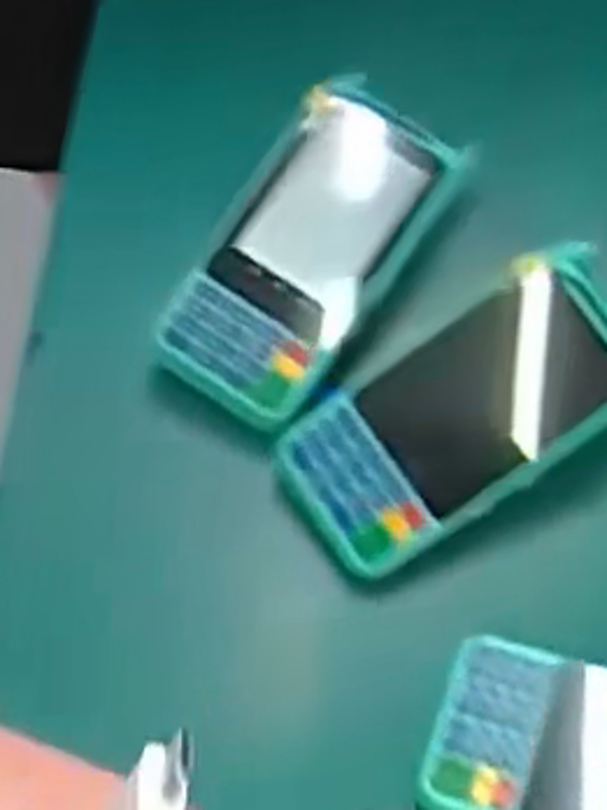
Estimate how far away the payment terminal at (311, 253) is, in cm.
66.3
